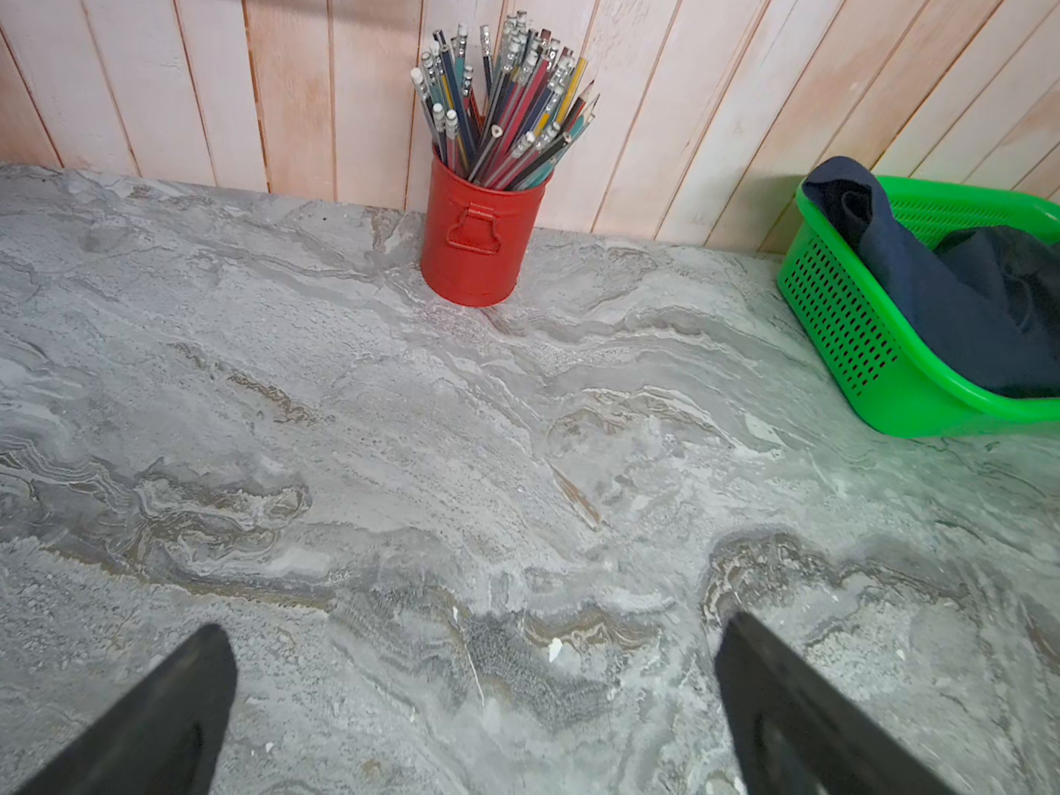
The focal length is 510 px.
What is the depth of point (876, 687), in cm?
32.4
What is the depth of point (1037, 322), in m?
0.472
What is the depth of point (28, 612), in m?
0.271
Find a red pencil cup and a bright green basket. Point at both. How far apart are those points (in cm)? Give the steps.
Red pencil cup: at (476, 234), depth ≈ 39.1 cm
Bright green basket: at (907, 391), depth ≈ 40.5 cm
Offset across the image ≈ 36.1 cm
Depth offset = 40.5 - 39.1 = 1.4 cm
Distance = √(offset across the image² + depth offset²) = √(36.1² + 1.4²) = 36.1 cm
